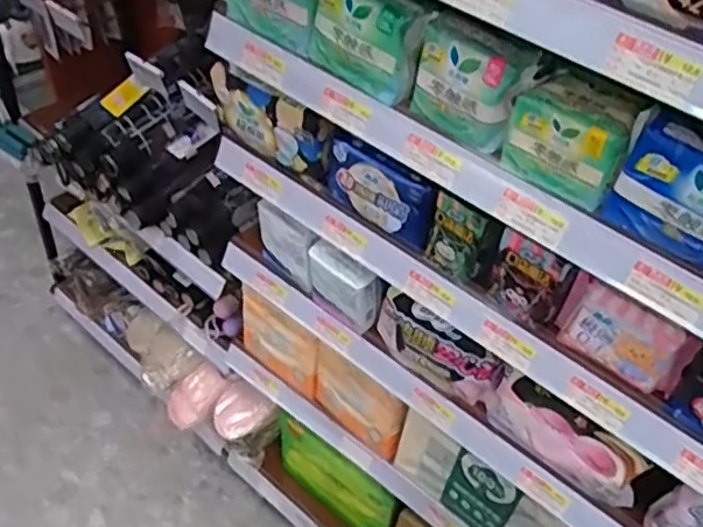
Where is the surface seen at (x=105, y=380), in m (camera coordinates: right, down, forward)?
(-0.623, 0.297, 1.804)

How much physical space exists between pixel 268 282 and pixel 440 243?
369 millimetres

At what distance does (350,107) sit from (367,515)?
840 mm

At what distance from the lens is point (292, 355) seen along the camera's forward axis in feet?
3.891

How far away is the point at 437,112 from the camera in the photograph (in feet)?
2.232

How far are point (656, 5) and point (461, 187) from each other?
24.1 cm

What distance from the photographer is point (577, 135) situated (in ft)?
1.936

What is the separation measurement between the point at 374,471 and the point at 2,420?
1163mm

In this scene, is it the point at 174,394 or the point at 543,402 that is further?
the point at 174,394

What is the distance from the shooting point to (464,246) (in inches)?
30.10

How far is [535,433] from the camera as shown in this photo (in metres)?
0.833

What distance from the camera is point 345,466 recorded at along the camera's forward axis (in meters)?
1.253

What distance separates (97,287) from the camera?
176.4 centimetres

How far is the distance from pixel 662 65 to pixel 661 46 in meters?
0.013

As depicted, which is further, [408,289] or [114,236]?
[114,236]

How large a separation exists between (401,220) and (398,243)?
0.030m

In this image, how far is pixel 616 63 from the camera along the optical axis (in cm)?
50.9

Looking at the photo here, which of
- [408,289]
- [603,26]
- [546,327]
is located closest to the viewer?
[603,26]

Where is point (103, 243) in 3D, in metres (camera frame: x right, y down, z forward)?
(-0.545, -0.045, 1.563)

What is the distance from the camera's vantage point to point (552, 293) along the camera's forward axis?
2.355 ft

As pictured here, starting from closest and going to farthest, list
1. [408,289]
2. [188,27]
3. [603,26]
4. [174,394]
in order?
1. [603,26]
2. [408,289]
3. [188,27]
4. [174,394]

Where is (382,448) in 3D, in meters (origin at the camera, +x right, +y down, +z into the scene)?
(0.050, 0.293, 1.129)

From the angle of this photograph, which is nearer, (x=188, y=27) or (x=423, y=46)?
(x=423, y=46)
